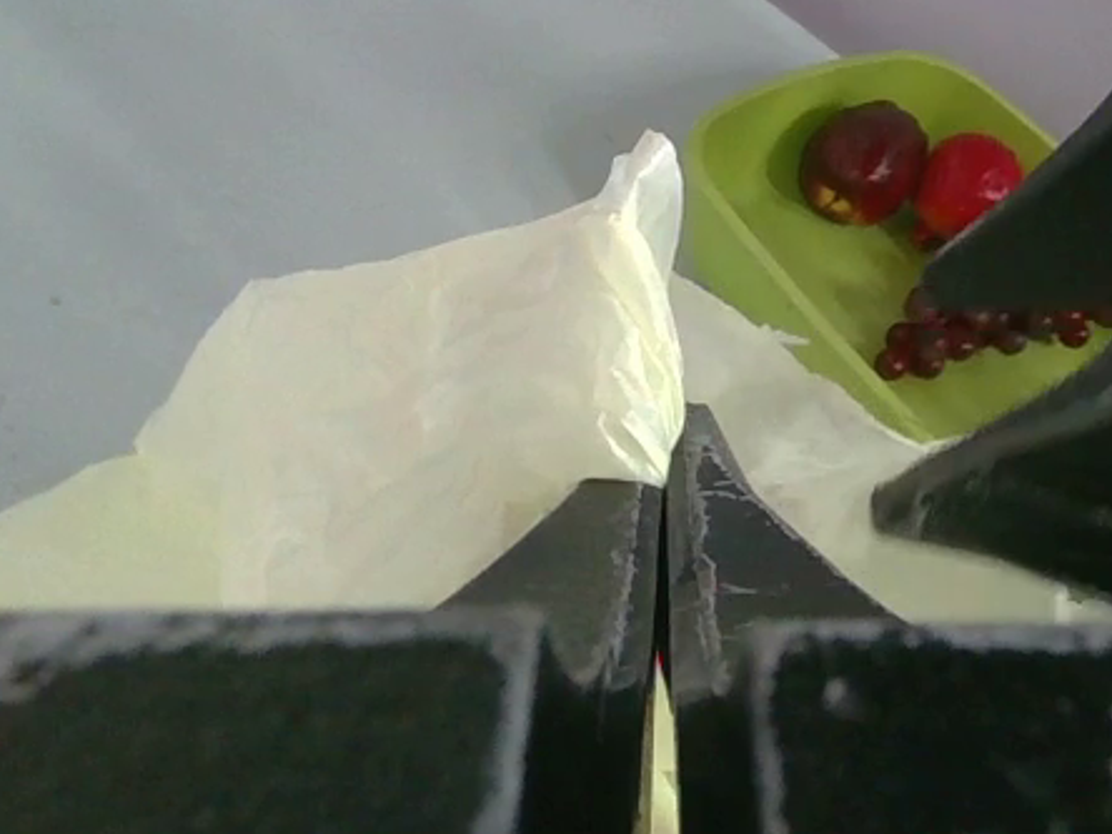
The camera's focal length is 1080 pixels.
Q1. Checking: how far is the red fruit near 862,164 from the lime-green plastic tray near 840,279?
A1. 0.075 m

Q2. How wide do my fingers need to spread to hold the red fruit near 862,164?
A2. 0.087 m

